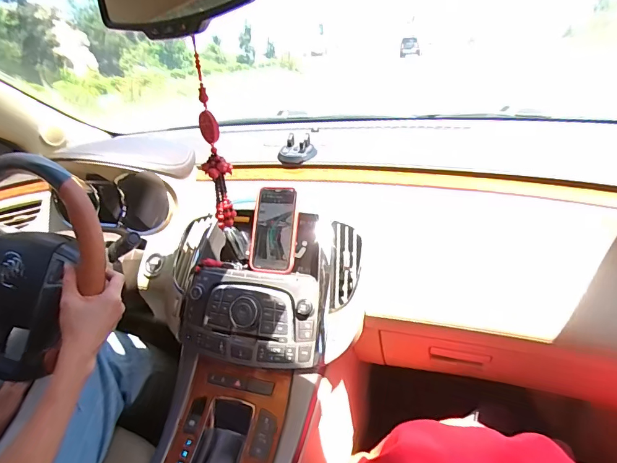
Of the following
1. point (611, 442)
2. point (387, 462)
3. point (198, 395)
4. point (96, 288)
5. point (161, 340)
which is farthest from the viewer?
point (161, 340)

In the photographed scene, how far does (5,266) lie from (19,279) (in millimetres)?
34

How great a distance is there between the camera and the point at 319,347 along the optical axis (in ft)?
2.255

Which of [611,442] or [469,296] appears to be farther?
[611,442]

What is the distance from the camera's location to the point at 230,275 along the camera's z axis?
27.98 inches

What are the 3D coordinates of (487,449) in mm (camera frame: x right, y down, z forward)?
(195, 240, 465)

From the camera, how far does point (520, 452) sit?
46.3cm

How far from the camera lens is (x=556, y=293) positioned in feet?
2.039

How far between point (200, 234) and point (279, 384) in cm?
32.2

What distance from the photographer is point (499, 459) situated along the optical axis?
456mm

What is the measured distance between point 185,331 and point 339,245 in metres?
0.322

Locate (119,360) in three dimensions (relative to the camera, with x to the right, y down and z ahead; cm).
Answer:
(-38.2, 26.0, 79.6)

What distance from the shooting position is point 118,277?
642 mm

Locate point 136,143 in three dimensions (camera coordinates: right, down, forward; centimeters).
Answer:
(-36.3, -18.4, 83.4)

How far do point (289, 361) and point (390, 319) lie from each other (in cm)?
18.2

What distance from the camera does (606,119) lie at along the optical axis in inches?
37.21

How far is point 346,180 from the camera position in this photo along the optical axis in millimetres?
786

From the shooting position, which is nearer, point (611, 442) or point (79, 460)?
point (79, 460)

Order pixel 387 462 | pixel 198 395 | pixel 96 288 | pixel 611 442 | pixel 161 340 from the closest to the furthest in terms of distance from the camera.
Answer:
pixel 387 462, pixel 96 288, pixel 198 395, pixel 611 442, pixel 161 340

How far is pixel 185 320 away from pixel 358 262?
1.078 ft

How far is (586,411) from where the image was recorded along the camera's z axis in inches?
37.90

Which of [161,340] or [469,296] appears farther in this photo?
[161,340]

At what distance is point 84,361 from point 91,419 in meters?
0.214
